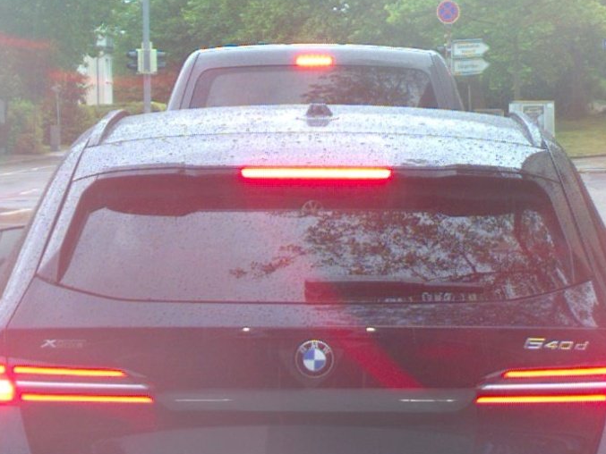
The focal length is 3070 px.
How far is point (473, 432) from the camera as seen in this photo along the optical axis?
21.9ft

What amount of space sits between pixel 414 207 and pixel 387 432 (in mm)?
487

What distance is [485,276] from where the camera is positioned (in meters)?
6.69

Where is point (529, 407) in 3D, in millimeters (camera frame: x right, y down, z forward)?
(492, 392, 6666)

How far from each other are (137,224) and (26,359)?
38 centimetres

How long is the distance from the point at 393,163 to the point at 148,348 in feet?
2.16

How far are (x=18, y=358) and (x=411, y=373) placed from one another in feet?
2.79

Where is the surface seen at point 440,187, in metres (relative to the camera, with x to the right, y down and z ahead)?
(0.30, -0.09, 6.65)

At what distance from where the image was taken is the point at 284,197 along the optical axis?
22.2 feet

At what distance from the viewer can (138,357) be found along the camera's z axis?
6.69m

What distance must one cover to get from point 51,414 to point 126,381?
0.58ft

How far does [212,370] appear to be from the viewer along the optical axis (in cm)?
662

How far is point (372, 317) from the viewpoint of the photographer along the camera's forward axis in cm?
663

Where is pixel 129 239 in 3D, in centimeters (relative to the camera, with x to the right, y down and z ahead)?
(-38, 3, 674)

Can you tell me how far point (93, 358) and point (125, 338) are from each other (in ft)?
0.36

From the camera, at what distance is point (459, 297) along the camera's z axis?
6649 millimetres

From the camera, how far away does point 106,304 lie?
6660 millimetres

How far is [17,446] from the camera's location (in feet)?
21.8
